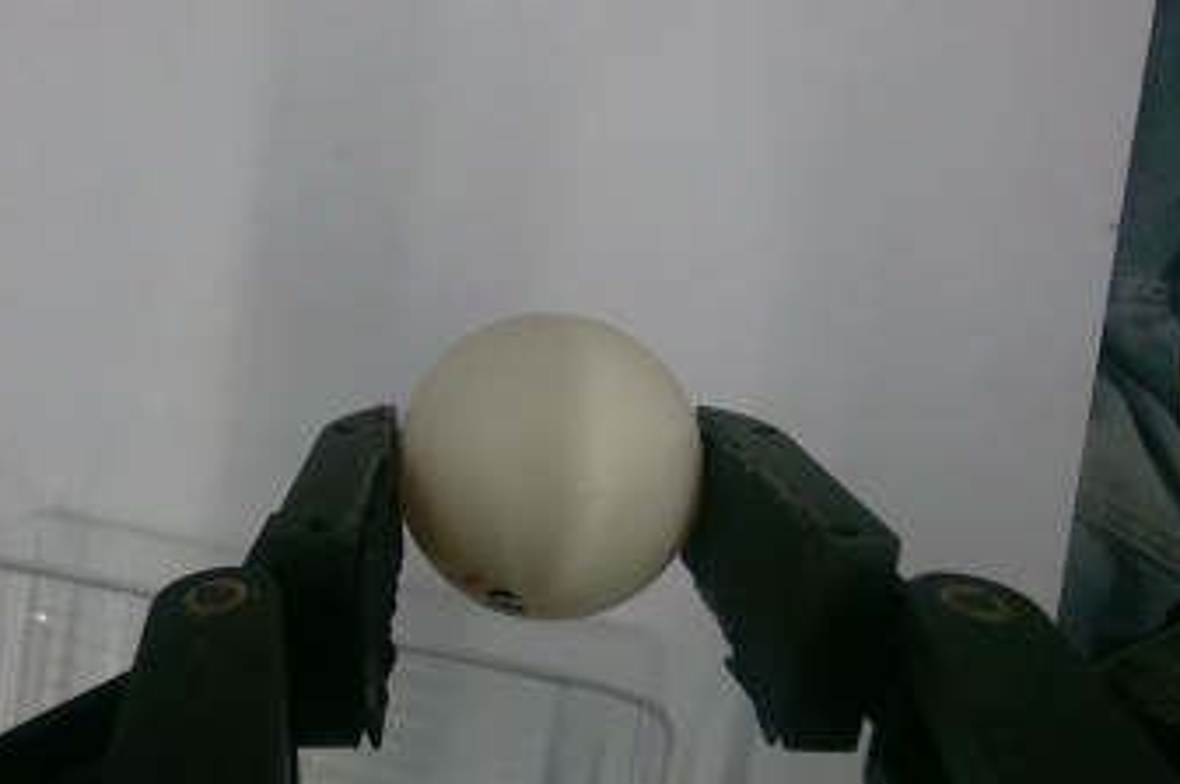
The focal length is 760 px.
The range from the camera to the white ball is 3in.
